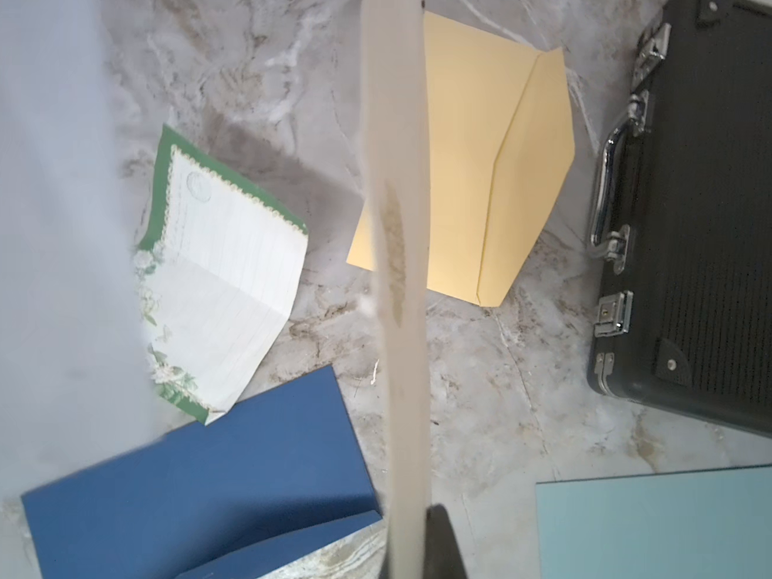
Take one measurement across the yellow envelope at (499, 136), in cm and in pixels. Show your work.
True size ≈ 21.8 cm
Edge pixels: (498, 36), (501, 301)
Apparent size = √((501 - 498)² + (301 - 36)²) = 265 px
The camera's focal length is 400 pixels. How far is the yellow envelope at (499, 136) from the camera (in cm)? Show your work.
Distance = focal length × true size / apparent size = 400 × 21.8 / 265 = 32.9 cm
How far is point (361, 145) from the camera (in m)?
0.323
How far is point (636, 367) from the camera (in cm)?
25.2
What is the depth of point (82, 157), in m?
0.305
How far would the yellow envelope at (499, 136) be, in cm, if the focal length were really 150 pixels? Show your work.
Distance = focal length × true size / apparent size = 150 × 21.8 / 265 = 12.3 cm
